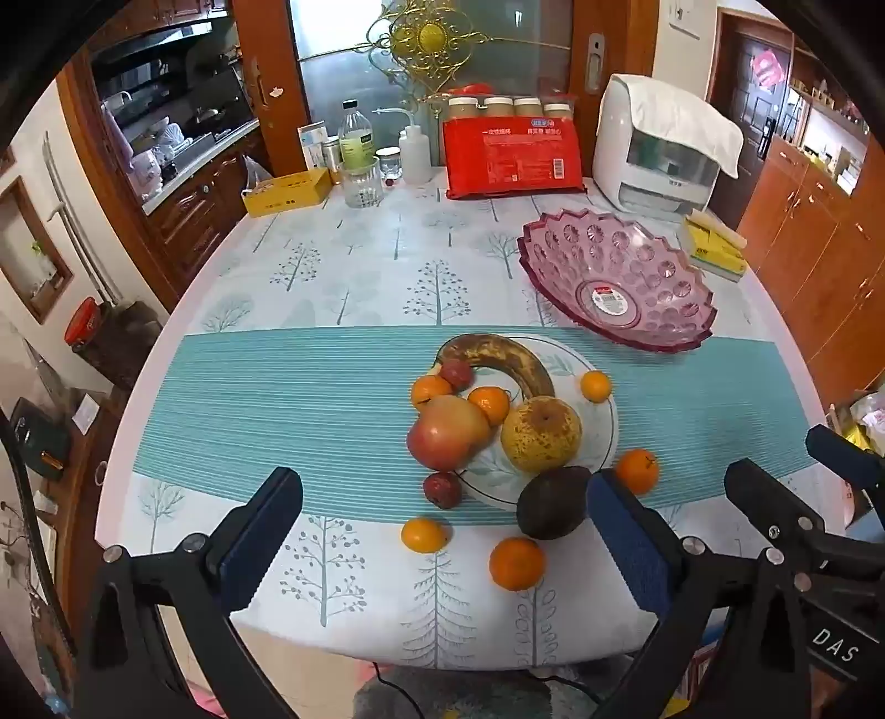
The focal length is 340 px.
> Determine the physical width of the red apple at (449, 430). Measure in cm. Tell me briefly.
For the red apple at (449, 430), the width is 5.6 centimeters.
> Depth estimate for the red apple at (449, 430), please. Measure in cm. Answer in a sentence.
The distance from the camera to the red apple at (449, 430) is 26.6 centimeters.
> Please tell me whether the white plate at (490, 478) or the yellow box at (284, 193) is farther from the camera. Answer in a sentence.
Of the white plate at (490, 478) and the yellow box at (284, 193), the more distant from the viewpoint is the yellow box.
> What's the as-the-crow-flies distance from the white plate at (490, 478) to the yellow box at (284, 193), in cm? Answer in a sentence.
The actual distance between the white plate at (490, 478) and the yellow box at (284, 193) is close to 67.3 centimeters.
